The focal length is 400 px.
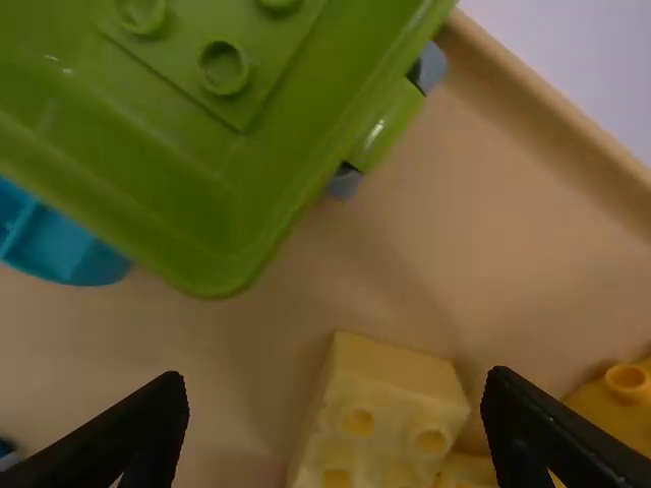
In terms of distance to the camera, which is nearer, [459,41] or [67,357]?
[459,41]

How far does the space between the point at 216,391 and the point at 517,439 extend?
3.14 inches

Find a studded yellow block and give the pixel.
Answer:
[392,391]

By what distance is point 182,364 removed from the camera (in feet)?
0.368

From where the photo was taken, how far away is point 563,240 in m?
0.096

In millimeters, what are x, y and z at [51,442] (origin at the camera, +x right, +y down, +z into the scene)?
(-88, 60, 122)

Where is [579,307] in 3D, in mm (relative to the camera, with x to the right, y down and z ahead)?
(63, 15, 101)

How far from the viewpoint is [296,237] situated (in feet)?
0.324

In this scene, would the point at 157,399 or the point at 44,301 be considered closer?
the point at 157,399

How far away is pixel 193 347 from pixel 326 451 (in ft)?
0.150

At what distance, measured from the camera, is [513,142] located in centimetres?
8.9

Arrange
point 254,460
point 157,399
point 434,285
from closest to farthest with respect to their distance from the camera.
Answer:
point 157,399
point 434,285
point 254,460

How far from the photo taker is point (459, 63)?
0.276 ft

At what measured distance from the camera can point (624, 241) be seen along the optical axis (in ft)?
0.313

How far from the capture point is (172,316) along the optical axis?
108mm

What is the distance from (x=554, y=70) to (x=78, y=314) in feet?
0.438

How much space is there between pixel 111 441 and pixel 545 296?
0.100 meters

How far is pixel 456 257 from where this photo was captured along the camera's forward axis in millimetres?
99
